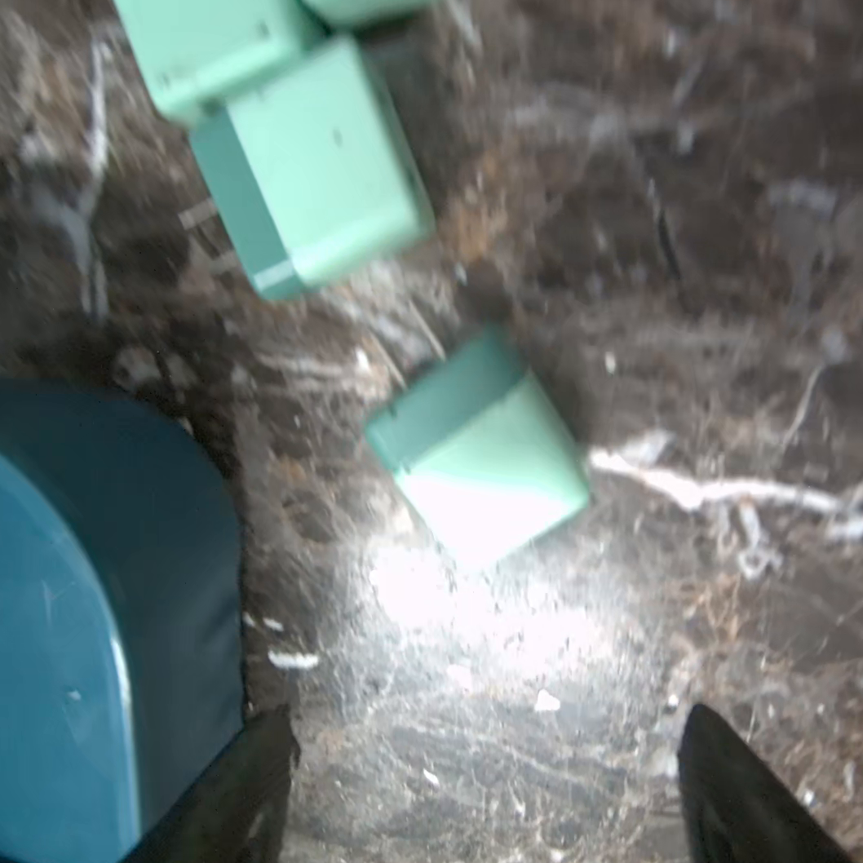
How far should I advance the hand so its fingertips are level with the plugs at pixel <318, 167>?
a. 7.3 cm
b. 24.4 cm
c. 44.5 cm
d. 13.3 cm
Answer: a
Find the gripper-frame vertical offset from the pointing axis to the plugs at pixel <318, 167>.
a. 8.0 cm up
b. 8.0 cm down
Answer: a
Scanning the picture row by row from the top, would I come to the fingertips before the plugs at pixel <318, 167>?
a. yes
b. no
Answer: b
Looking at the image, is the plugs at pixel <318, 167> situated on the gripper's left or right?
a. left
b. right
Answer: a
